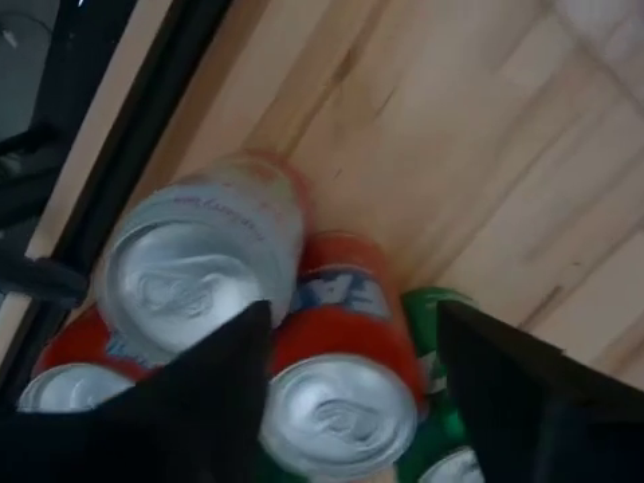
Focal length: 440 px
Query: To put a marker next to the red can at (x=334, y=369) on the side nearest the silver-white can at (x=200, y=255), should it go on the left or right of the red can at (x=334, y=369) in the photo?
[A] right
[B] left
Result: B
Query: In a y-up frame laid over the photo, is the y component of the offset vector from the red can at (x=334, y=369) toward the silver-white can at (x=200, y=255) negative or positive?
[A] positive
[B] negative
Result: A
Query: To slide the red can at (x=334, y=369) until it touches the silver-white can at (x=200, y=255), which way, right or left, must the red can at (x=334, y=369) be pushed as seen in the image?
[A] left
[B] right
Result: A
